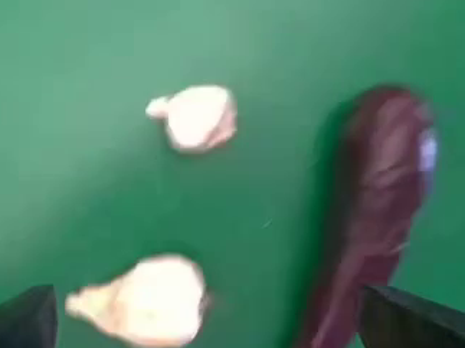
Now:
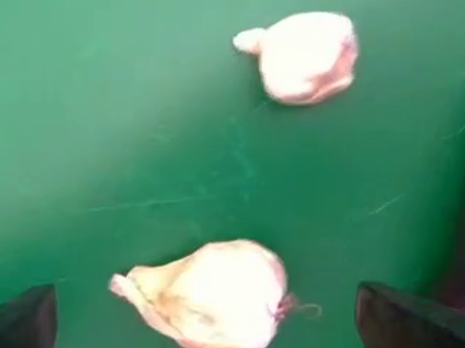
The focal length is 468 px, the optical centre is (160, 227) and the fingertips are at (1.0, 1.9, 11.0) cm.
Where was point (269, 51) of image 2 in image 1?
[173, 114]
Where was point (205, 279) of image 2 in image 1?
[143, 286]
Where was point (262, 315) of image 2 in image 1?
[190, 306]
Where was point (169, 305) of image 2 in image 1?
[117, 311]
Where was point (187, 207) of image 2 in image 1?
[121, 234]
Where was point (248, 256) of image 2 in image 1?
[174, 265]
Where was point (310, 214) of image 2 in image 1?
[216, 230]
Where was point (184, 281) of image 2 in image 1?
[127, 291]
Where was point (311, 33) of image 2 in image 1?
[202, 100]
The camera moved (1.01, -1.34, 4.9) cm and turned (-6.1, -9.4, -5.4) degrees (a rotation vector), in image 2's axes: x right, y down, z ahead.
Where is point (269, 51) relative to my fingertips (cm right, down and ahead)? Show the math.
In image 1: (173, 114)
Lens distortion: small, but the parallax is too slight for a reliable depth
Depth ≈ 14.9 cm
Right of the camera = (x − centre x) × depth / focal length = (269 − 160) × 14.9 / 468 = 3.5 cm
Down from the camera = (y − centre y) × depth / focal length = (51 − 227) × 14.9 / 468 = -5.6 cm
Offset = (right, down, depth) − fingertips = (3.5, -5.6, 14.9) − (1.0, 1.9, 11.0) = (2.5, -7.5, 3.9) cm
If I closed now, would that point be between the fingertips? no
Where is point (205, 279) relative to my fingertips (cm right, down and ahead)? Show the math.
In image 1: (143, 286)
Lens distortion: small
Corrected for the turn = (143, 286) rotated by (6.1, 9.4, 5.4) degrees = (217, 238)
Shift in y = 238 − 279 = -41 px
Pixels from centre = 238 − 227 = 11 px
Depth = (focal length × move down − pixels from centre × move ahead) / shift = (468 × (-1.34) − 11 × 4.9) / (-41) = (-627.12 − 53.9) / (-41) = -681.02 / (-41) = 16.6 cm
Right of the camera = (x − centre x) × depth / focal length = (205 − 160) × 16.6 / 468 = 1.6 cm
Down from the camera = (y − centre y) × depth / focal length = (279 − 227) × 16.6 / 468 = 1.8 cm
Offset = (right, down, depth) − fingertips = (1.6, 1.8, 16.6) − (1.0, 1.9, 11.0) = (0.6, -0.1, 5.6) cm
If I closed now, would that point be between the fingertips? no
